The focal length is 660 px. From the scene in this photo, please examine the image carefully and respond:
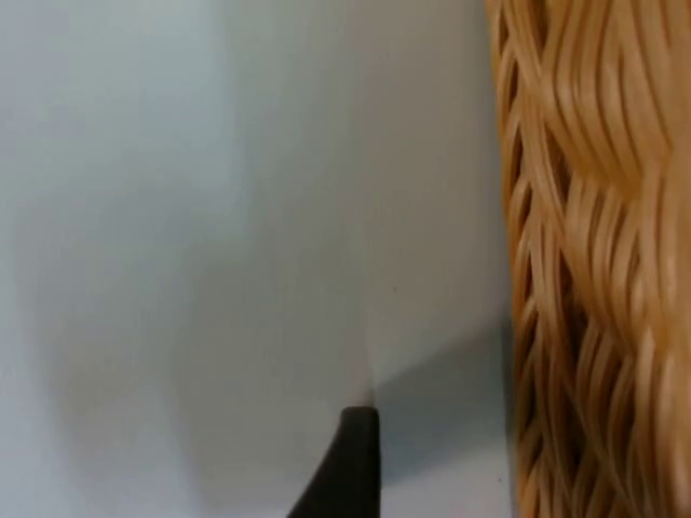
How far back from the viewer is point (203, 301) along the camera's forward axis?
4.37 inches

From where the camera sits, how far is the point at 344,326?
0.122 meters

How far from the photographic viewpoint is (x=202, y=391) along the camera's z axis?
11.4 cm

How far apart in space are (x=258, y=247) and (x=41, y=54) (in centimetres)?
4.3

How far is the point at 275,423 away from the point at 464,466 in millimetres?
41

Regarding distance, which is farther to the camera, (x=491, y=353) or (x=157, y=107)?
(x=491, y=353)

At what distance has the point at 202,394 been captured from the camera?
0.114 metres

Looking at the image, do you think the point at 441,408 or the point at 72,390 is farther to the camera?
the point at 441,408

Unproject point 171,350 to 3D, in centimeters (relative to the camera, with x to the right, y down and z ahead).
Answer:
(-3.0, 1.3, 11.0)

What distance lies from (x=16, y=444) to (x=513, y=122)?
91 mm

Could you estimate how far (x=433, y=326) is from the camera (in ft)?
0.413

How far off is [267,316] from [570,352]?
51 millimetres

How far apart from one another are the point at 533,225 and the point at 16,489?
9.0 cm

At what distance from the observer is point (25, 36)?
0.311 feet

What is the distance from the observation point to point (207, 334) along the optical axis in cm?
11.2

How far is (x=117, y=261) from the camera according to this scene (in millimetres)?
105

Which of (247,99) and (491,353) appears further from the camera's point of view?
(491,353)

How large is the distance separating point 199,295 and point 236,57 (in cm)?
3.9

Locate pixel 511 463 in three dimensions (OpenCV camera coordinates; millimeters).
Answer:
(33, 40, 137)

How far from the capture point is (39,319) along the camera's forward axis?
0.102m

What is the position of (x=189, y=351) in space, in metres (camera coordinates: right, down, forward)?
(-0.027, 0.014, 0.112)
